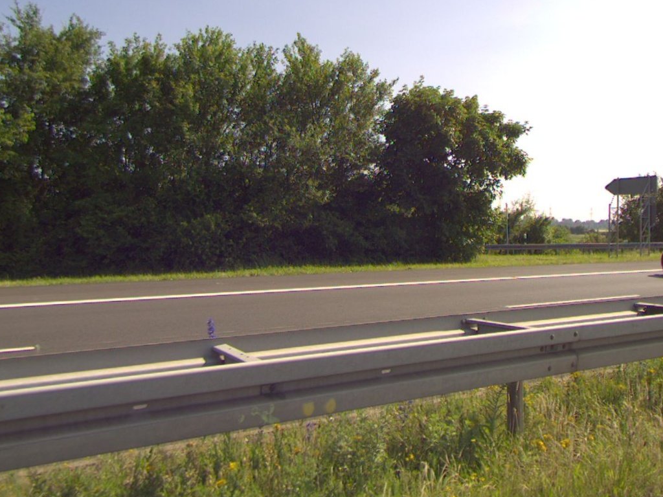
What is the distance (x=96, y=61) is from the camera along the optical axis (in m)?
23.6

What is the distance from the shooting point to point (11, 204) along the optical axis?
22.4 meters

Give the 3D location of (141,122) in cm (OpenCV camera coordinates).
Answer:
(-666, -425, 2201)

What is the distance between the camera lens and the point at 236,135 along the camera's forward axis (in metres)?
20.8

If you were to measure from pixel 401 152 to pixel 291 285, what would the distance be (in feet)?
36.1

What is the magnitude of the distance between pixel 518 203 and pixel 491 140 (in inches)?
802

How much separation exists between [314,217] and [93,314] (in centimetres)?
1098

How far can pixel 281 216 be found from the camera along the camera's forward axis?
20.5 metres

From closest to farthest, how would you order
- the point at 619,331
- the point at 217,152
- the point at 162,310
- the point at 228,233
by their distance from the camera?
the point at 619,331, the point at 162,310, the point at 228,233, the point at 217,152

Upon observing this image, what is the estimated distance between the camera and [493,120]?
80.3ft

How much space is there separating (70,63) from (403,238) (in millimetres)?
14319

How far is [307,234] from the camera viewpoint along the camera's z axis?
21796 mm

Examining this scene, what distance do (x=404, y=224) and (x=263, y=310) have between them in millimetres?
13746

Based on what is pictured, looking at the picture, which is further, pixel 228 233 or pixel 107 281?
pixel 228 233

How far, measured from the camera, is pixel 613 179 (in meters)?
28.6

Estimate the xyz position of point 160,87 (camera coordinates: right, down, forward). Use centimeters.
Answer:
(-621, -560, 2272)

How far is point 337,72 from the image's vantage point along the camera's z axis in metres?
21.3

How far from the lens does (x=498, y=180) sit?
23074mm

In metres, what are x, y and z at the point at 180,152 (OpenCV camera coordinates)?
(-5.06, -3.12, 21.19)

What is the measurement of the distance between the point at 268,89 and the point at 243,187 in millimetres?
4040

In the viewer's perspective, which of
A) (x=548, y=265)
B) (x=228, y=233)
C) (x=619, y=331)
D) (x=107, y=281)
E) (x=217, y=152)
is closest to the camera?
(x=619, y=331)

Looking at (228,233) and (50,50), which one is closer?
(228,233)
